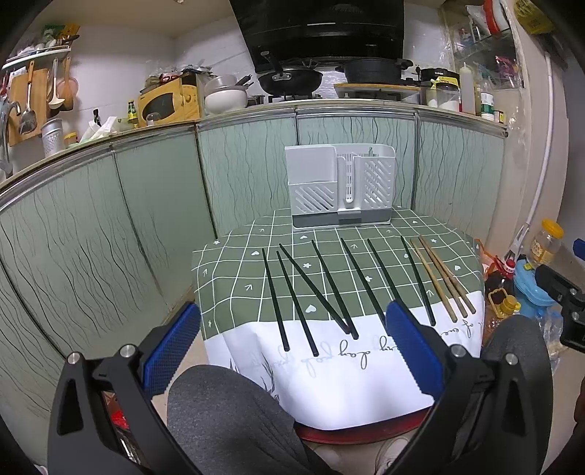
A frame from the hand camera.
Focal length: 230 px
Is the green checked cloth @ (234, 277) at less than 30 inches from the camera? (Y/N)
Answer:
Y
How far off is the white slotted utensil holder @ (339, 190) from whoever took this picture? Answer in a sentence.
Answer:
From where the picture was taken, the white slotted utensil holder @ (339, 190) is about 474 millimetres away.
